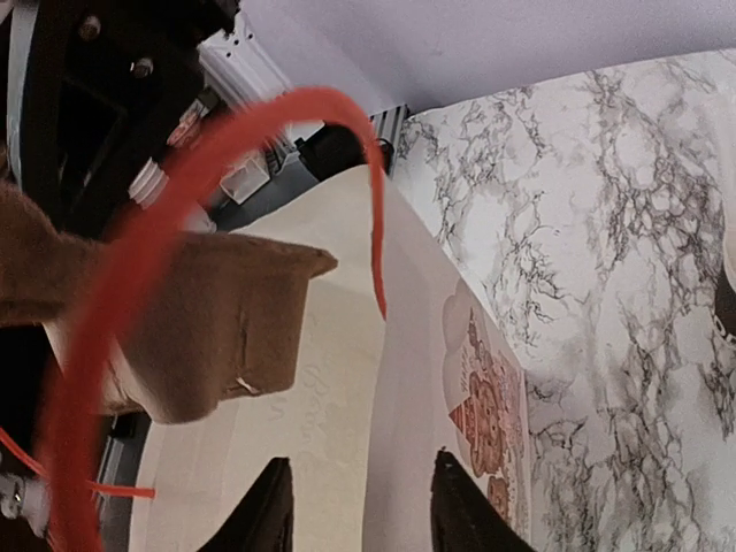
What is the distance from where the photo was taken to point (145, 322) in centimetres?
8.1

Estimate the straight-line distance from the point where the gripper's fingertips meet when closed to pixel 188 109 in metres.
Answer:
0.115

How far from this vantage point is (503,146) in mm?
517

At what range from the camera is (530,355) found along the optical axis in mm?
350

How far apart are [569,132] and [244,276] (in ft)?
1.688

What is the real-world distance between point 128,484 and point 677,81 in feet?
3.633

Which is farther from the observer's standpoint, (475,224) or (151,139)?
(475,224)

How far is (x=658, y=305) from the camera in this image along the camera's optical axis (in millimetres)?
300

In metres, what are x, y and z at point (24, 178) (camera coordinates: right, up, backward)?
(-0.071, 0.020, -0.062)

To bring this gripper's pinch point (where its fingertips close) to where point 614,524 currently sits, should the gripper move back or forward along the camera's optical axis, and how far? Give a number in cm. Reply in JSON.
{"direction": "forward", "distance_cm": 13.4}

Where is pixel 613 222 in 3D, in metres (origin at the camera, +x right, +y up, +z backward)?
(0.277, 0.056, -0.368)

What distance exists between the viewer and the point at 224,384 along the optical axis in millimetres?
108

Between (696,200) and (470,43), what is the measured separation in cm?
43.5

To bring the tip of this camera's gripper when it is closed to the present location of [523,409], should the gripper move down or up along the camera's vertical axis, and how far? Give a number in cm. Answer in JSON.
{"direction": "down", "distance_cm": 6.7}

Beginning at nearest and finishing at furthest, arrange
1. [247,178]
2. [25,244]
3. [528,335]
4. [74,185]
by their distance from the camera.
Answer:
[25,244]
[74,185]
[528,335]
[247,178]

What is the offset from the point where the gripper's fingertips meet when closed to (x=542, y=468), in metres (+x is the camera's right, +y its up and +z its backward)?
(0.157, -0.116, -0.195)

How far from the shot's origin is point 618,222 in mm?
365

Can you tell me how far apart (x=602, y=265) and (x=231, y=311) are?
377mm

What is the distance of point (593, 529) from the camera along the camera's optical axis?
235mm

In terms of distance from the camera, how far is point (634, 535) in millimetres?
214

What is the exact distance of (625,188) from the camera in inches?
14.94

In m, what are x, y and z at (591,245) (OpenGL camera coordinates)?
(0.246, 0.030, -0.370)

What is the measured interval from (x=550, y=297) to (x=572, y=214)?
108 mm

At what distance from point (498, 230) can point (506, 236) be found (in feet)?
0.045

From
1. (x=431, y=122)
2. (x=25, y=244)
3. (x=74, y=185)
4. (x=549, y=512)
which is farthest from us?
(x=431, y=122)

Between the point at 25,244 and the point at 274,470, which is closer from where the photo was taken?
the point at 25,244

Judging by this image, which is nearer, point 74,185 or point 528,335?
point 74,185
